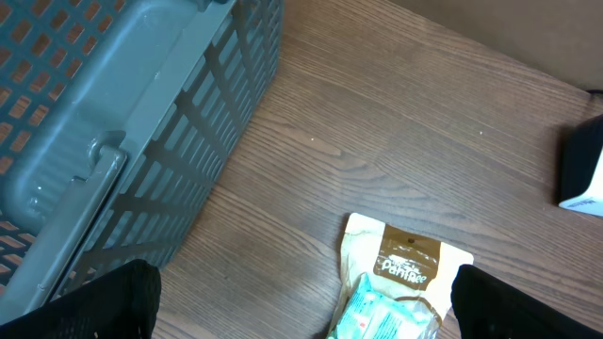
[request] Compared with the surface at <176, 36>, is the surface at <100, 175> closer to the camera? Yes or no?
[reply] Yes
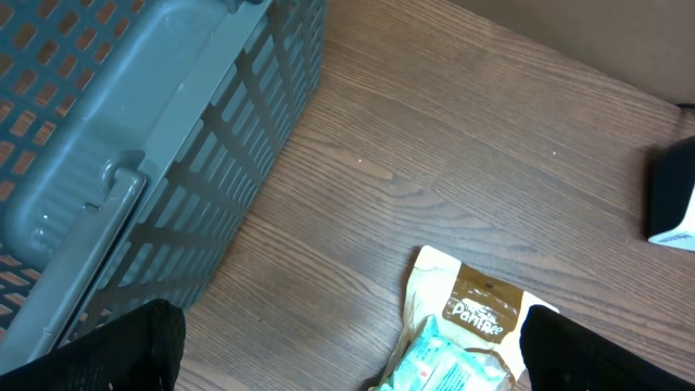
[request] Compared with the surface at <187, 205>, is the surface at <359, 91> closer to the camera? Yes or no?
[reply] No
